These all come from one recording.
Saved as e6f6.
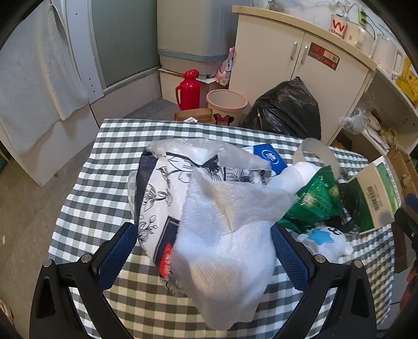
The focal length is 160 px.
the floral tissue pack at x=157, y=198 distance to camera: 91 mm
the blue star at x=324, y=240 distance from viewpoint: 112 mm
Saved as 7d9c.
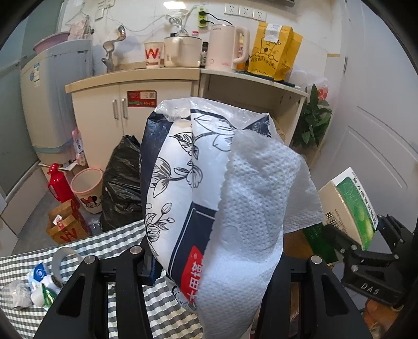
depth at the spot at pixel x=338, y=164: 667 mm
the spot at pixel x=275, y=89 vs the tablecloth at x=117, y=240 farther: the spot at pixel x=275, y=89
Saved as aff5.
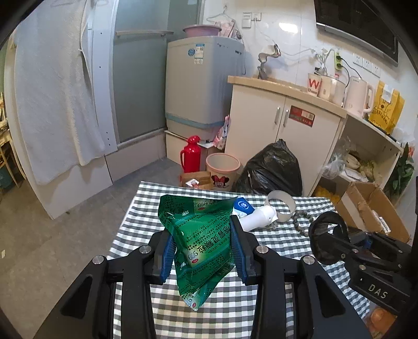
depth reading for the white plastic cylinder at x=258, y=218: 315 mm
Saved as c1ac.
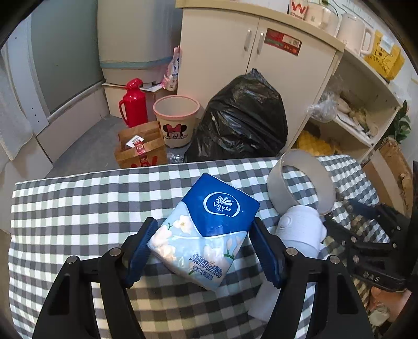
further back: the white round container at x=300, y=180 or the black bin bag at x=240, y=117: the black bin bag
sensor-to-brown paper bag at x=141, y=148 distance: 543 mm
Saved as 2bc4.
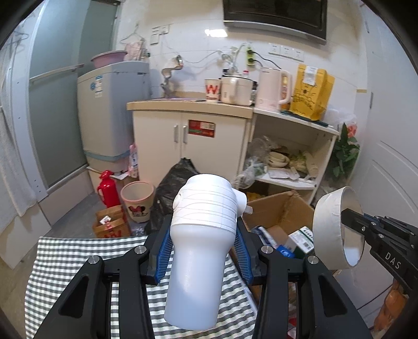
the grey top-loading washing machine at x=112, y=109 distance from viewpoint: 832 mm
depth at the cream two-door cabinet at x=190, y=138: 850 mm
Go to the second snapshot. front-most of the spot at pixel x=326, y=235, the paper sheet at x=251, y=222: the paper sheet at x=251, y=222
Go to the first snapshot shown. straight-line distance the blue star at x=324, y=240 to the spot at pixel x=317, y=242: 8 mm
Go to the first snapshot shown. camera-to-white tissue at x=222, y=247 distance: 85 mm
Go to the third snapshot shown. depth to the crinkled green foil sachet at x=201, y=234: 104 mm
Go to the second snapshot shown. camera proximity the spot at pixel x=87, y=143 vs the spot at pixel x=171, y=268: the spot at pixel x=171, y=268
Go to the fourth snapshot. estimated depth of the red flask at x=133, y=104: 683 mm
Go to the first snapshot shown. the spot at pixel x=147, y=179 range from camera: 95 mm
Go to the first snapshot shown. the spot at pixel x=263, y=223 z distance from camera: 98 mm
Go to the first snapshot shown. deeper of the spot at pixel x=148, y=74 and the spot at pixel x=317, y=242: the spot at pixel x=148, y=74
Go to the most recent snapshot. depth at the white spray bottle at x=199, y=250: 83 mm
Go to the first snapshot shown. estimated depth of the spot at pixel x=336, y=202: 134 mm
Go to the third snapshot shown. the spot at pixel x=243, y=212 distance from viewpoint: 344 mm
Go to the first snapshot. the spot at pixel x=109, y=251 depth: 71 mm
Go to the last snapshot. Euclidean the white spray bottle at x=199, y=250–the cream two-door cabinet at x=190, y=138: 812 mm
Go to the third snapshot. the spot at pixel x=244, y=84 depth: 837 mm
